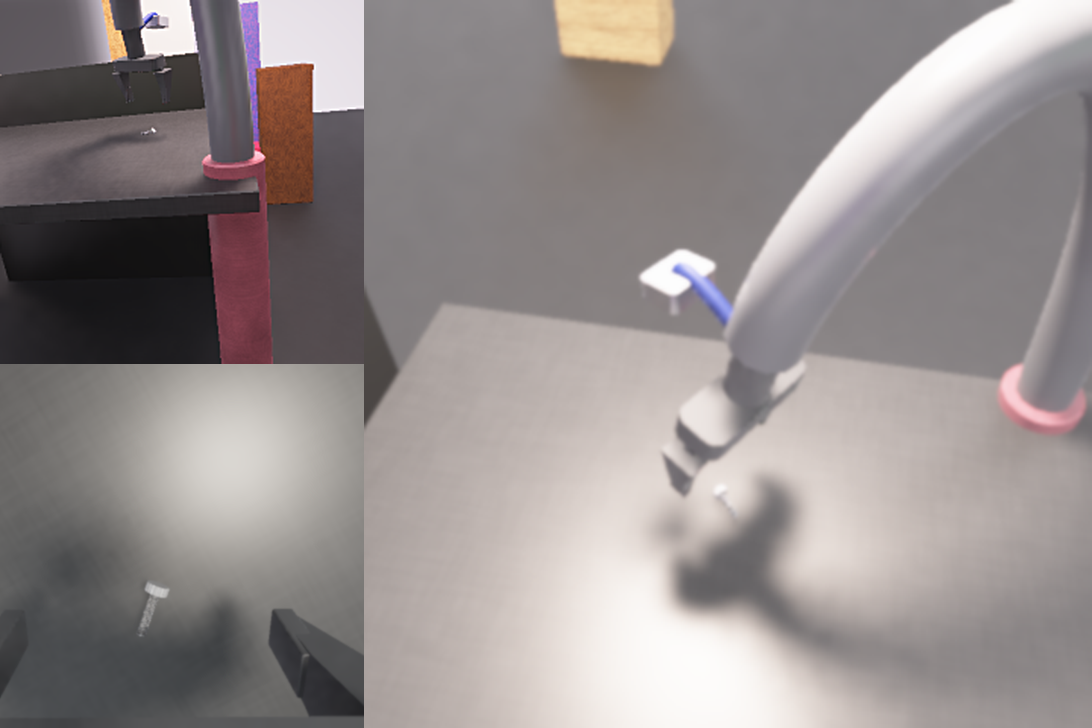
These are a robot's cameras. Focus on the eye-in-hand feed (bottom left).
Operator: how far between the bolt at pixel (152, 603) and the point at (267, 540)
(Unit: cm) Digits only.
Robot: 8.1
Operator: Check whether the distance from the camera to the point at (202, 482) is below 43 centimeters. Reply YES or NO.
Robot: YES
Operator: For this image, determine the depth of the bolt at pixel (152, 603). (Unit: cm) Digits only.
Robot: 23.0
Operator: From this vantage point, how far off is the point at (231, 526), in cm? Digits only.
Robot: 23.6
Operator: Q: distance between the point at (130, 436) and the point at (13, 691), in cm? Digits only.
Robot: 18.3
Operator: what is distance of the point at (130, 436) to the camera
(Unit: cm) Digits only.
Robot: 22.7
